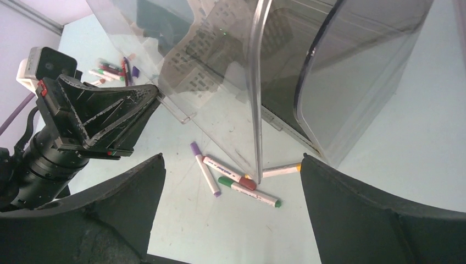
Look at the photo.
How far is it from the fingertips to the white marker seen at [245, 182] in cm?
27.7 centimetres
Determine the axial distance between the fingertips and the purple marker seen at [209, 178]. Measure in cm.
13.5 centimetres
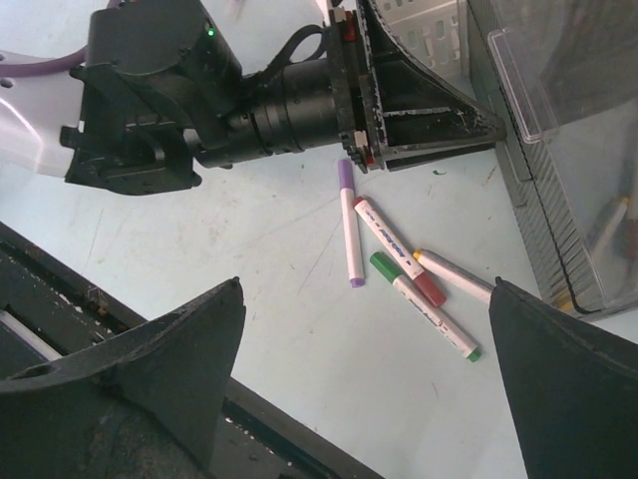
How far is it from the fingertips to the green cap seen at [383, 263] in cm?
22.6 centimetres
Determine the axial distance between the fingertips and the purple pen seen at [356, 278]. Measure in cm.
13.0 centimetres
